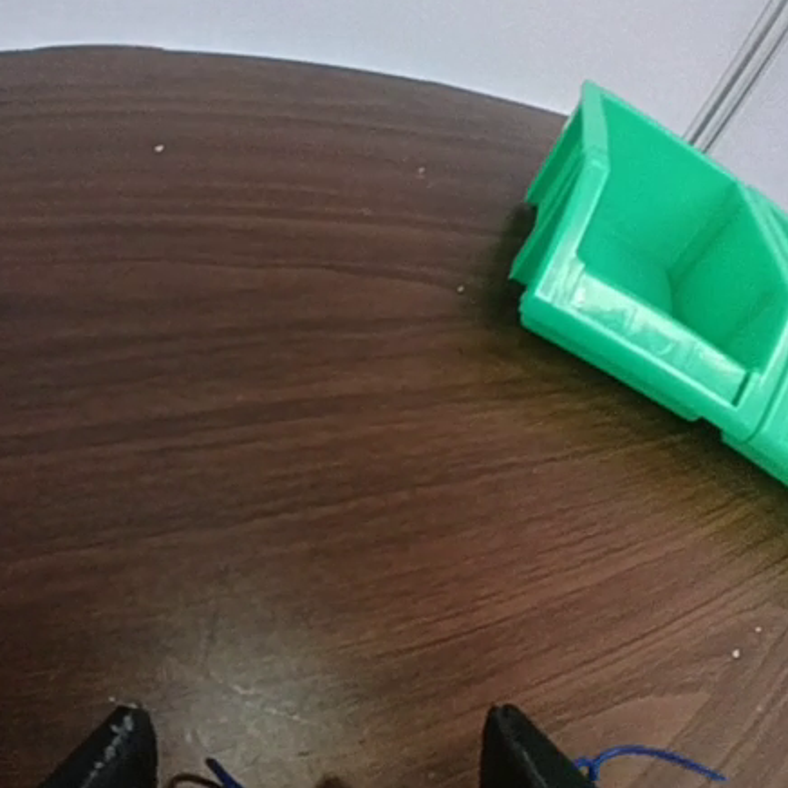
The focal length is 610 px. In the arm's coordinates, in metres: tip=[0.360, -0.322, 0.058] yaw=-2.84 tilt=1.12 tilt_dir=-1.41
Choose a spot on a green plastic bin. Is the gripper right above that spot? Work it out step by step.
Green plastic bin: at (655, 270)
Going straight down, the gripper lands at: (263, 764)
Error right in the image: about 0.228 m
Error up in the image: about 0.263 m
Image right, in the arm's axes = (cos(yaw), sin(yaw)) = (cos(-2.84), sin(-2.84)) = (-0.955, -0.297)
Image up, in the arm's axes = (-sin(yaw), cos(yaw)) = (0.297, -0.955)
Move = error right * image right + error up * image up = 0.228 * (-0.955, -0.297) + 0.263 * (0.297, -0.955) = (-0.140, -0.319) m
Target = tip + move = (0.360, -0.322) + (-0.140, -0.319) = (0.220, -0.641) m
Length of the move = sqrt((-0.140)^2 + (-0.319)^2) = 0.348 m
Lined up (within 0.02 m)? 0.348 >= 0.02, so no
